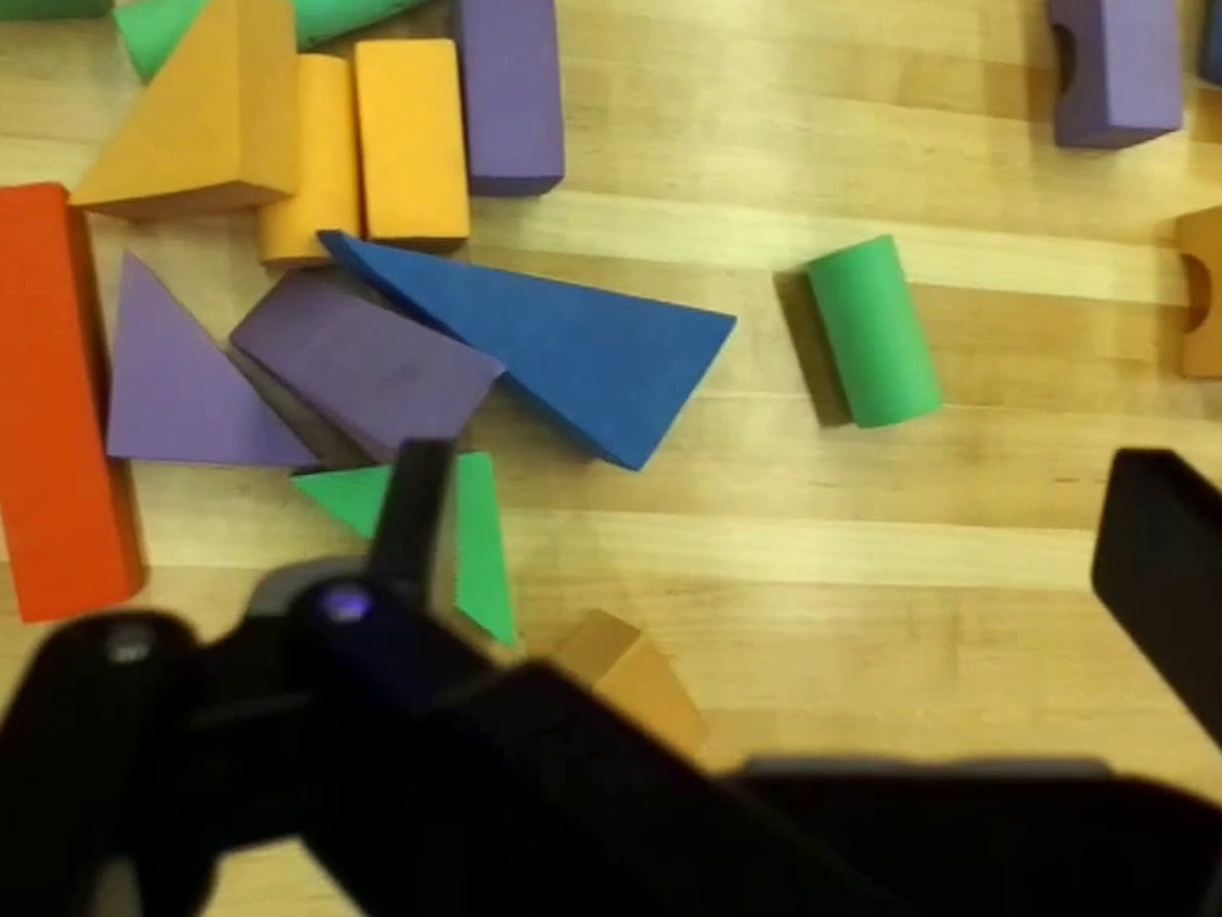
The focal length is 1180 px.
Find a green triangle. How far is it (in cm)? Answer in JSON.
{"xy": [487, 552], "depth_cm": 43.6}
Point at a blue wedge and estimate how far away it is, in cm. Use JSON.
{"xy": [590, 343], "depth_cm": 44.0}
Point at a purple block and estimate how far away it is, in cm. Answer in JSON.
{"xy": [367, 359], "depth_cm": 37.6}
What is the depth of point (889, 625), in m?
0.51
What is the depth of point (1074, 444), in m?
0.54
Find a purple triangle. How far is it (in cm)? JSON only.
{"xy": [188, 383], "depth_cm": 41.8}
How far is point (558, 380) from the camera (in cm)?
43.5
